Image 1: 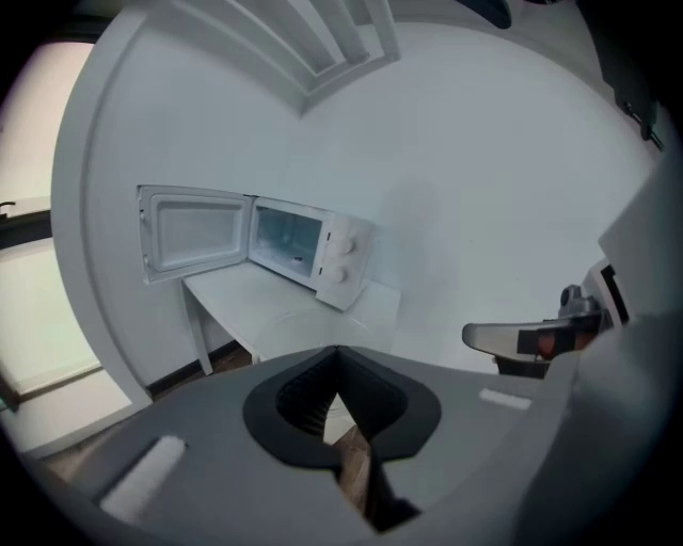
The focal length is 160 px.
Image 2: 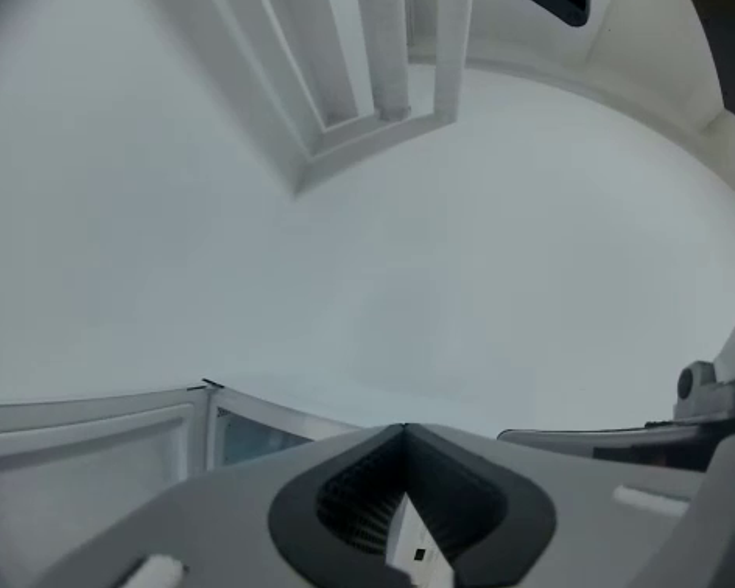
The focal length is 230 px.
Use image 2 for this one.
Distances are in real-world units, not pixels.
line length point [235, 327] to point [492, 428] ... 0.740 metres.
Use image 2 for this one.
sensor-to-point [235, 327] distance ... 0.626 metres.
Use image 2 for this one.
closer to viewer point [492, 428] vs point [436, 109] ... Point [492, 428].
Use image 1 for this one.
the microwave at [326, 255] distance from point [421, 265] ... 0.449 metres.
